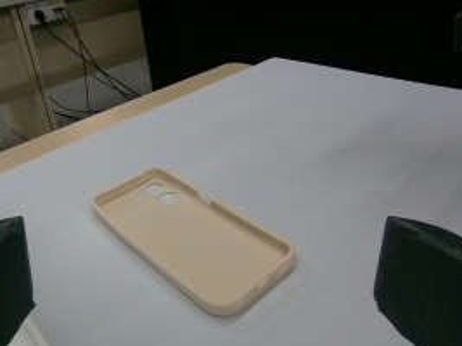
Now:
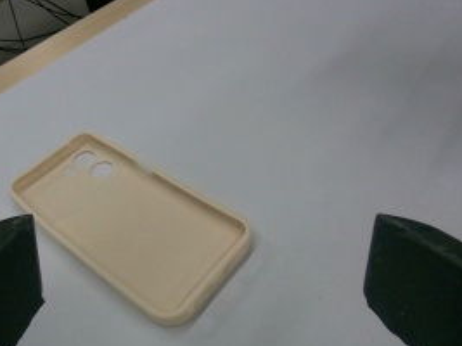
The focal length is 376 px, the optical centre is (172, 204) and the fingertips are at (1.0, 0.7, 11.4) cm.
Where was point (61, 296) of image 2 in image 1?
[127, 285]
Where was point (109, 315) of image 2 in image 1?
[168, 303]
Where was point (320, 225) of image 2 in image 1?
[354, 256]
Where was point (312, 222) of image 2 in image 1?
[347, 253]
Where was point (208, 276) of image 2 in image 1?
[255, 281]
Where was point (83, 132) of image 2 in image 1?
[155, 167]
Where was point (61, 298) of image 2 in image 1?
[127, 286]
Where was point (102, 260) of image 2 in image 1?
[165, 262]
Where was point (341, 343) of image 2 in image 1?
out of view
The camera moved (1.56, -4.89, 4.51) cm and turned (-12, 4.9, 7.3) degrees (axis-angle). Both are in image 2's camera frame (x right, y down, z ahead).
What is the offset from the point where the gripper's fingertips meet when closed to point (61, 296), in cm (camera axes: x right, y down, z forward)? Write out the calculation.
In image 1: (127, 285)
Lens distortion: small
With the camera's turn undone = (127, 285) rotated by (12, -4.9, -7.3) degrees = (101, 213)
Parallax in y = 213 - 296 = -83 px
Pixels from centre = 213 - 204 = 9 px
Depth = (focal length · move down - pixels from centre · move ahead) / parallax = (376 · (-4.89) - 9 · 4.51) / (-83) = (-1838.64 - 40.59) / (-83) = -1879.23 / (-83) = 22.6 cm
Right of the camera = (x - centre x) · depth / focal length = (61 - 172) · 22.6 / 376 = -6.7 cm
Down from the camera = (y - centre y) · depth / focal length = (296 - 204) · 22.6 / 376 = 5.5 cm
Offset = (right, down, depth) - fingertips = (-6.7, 5.5, 22.6) - (1.0, 0.7, 11.4) = (-7.7, 4.8, 11.2) cm
Between the fingers? no
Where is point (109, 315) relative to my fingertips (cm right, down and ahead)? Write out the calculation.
In image 1: (168, 303)
Lens distortion: small
With the camera's turn undone = (168, 303) rotated by (12, -4.9, -7.3) degrees = (144, 224)
Parallax in y = 224 - 315 = -91 px
Pixels from centre = 224 - 204 = 20 px
Depth = (focal length · move down - pixels from centre · move ahead) / parallax = (376 · (-4.89) - 20 · 4.51) / (-91) = (-1838.64 - 90.2) / (-91) = -1928.84 / (-91) = 21.2 cm
Right of the camera = (x - centre x) · depth / focal length = (109 - 172) · 21.2 / 376 = -3.6 cm
Down from the camera = (y - centre y) · depth / focal length = (315 - 204) · 21.2 / 376 = 6.3 cm
Offset = (right, down, depth) - fingertips = (-3.6, 6.3, 21.2) - (1.0, 0.7, 11.4) = (-4.6, 5.6, 9.8) cm
Between the fingers? no
